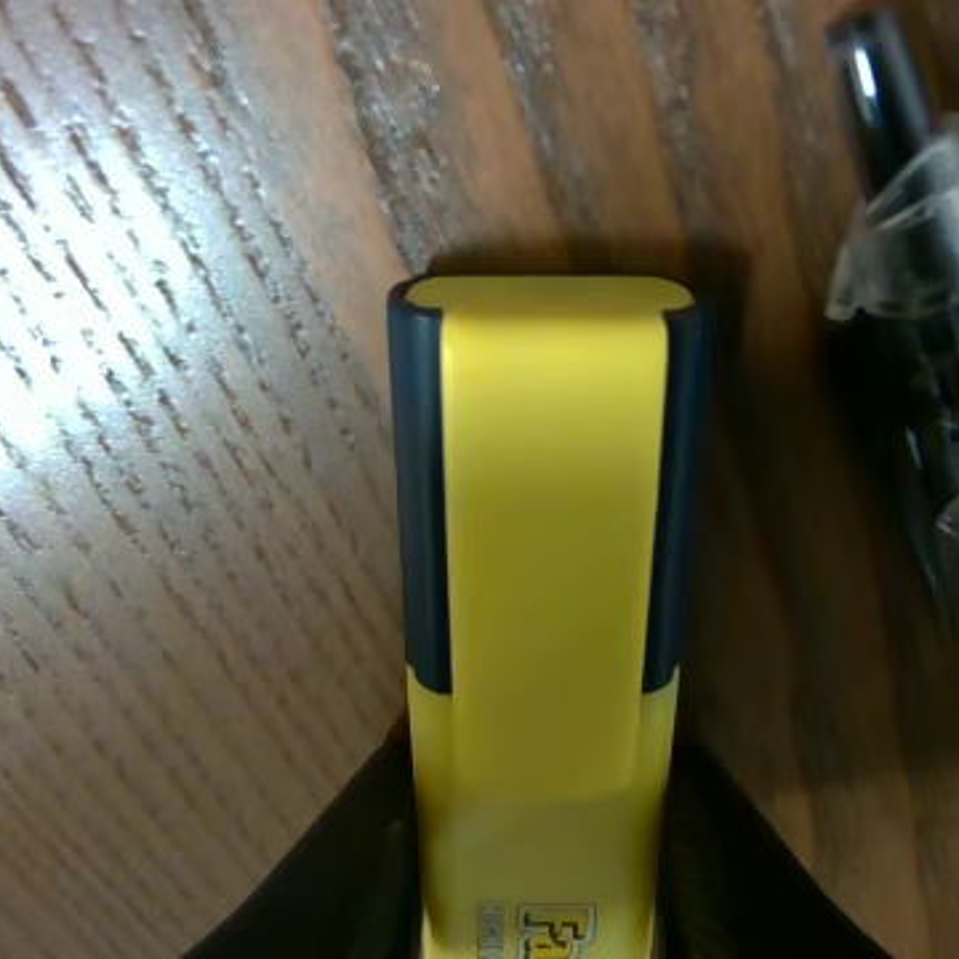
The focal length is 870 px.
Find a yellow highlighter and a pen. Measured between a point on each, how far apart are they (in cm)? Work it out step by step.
Yellow highlighter: pixel (544, 363), depth ≈ 6.2 cm
Pen: pixel (931, 342), depth ≈ 6.5 cm
Offset across the image ≈ 2.9 cm
Depth offset = 6.5 - 6.2 = 0.3 cm
Distance = √(offset across the image² + depth offset²) = √(2.9² + 0.3²) = 2.9 cm
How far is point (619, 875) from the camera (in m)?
0.080
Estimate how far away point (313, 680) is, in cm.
8.9
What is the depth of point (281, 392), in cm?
7.5
